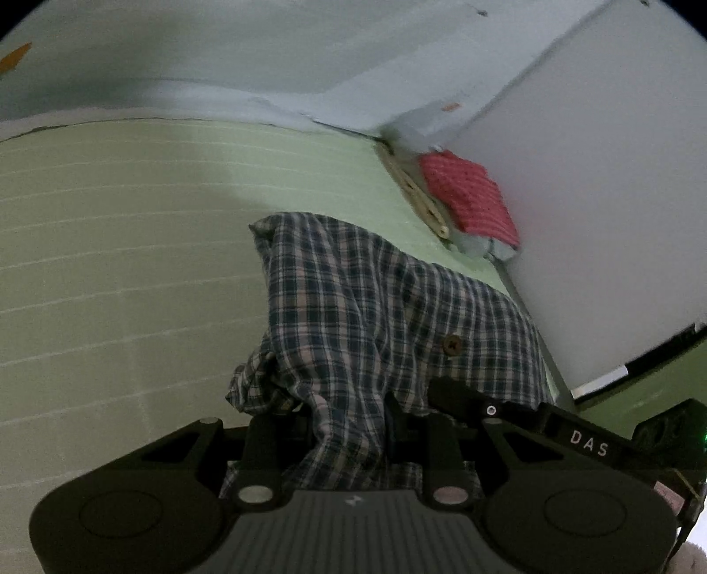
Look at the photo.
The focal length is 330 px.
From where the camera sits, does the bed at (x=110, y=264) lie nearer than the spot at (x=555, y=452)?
No
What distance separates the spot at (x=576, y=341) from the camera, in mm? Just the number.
649
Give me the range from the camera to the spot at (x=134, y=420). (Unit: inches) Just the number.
8
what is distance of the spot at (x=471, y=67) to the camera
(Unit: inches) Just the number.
20
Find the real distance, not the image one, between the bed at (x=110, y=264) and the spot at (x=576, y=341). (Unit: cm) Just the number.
84
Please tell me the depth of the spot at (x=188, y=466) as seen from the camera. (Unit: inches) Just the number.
3
